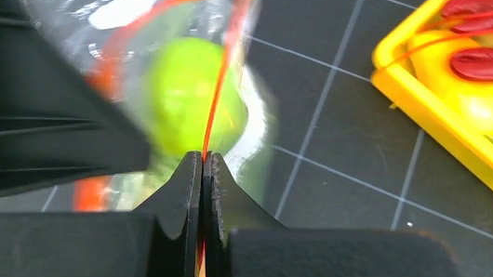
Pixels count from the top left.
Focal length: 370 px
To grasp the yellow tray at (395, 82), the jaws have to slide right.
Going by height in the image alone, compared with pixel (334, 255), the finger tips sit higher.
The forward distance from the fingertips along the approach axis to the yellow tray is 0.157 m.
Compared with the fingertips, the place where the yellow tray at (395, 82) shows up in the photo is higher.
